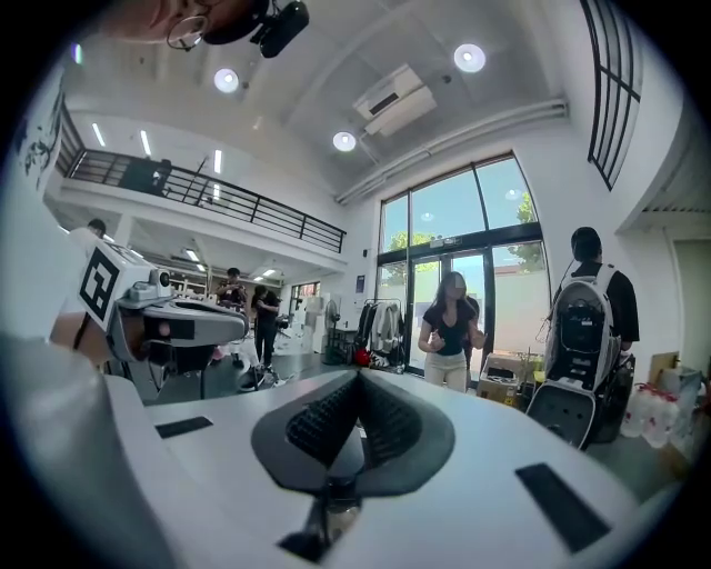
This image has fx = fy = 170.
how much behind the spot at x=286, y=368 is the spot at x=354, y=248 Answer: About 2.20 m
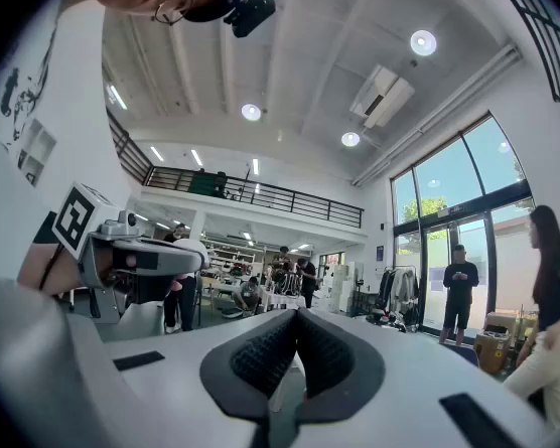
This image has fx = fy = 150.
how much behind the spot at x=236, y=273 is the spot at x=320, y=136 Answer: About 0.94 m
